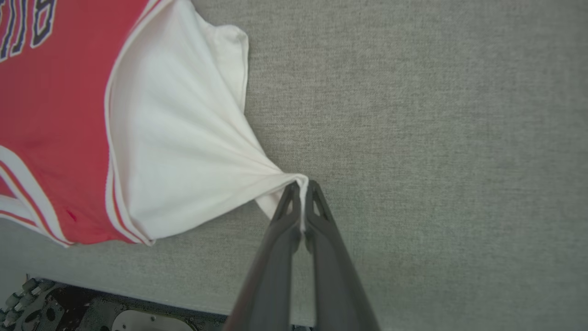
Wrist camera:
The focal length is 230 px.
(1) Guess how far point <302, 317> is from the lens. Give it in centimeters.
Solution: That's 13.5 cm.
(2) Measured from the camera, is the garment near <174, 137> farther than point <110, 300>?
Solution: no
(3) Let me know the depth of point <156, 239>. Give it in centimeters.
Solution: Somewhere near 14.0 cm.
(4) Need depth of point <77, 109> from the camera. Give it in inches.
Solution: The camera is 5.4 in from point <77, 109>.
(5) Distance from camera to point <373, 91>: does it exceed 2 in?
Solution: yes
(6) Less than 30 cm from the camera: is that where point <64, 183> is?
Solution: yes
